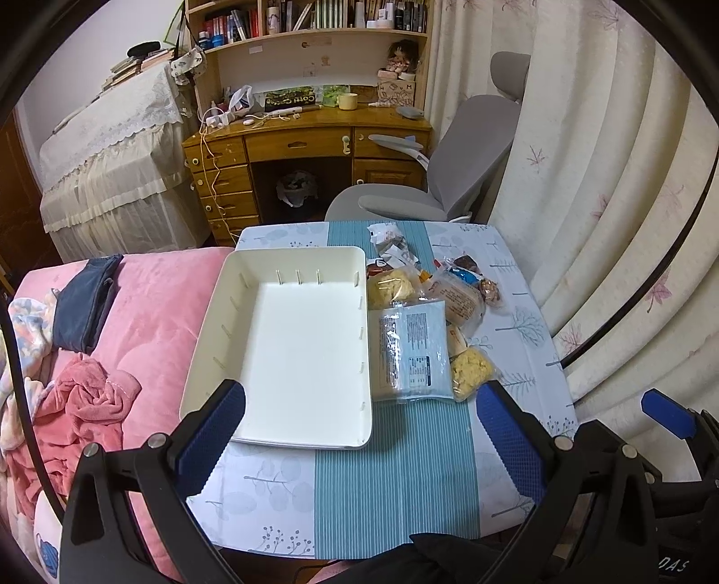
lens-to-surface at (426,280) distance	49 centimetres
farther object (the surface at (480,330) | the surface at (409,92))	the surface at (409,92)
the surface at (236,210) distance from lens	131 centimetres
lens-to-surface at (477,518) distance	28 centimetres
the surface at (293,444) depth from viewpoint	30 centimetres
